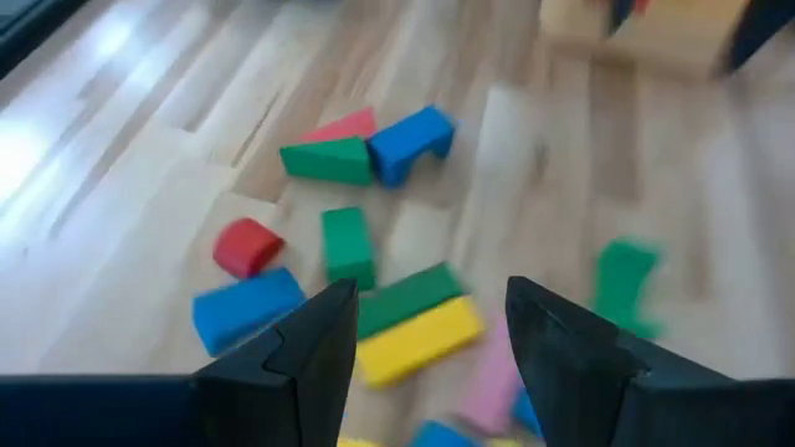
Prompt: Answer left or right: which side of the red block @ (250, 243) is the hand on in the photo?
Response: right

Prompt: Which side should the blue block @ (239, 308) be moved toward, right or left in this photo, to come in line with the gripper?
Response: right

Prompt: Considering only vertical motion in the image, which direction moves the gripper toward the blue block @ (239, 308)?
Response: down

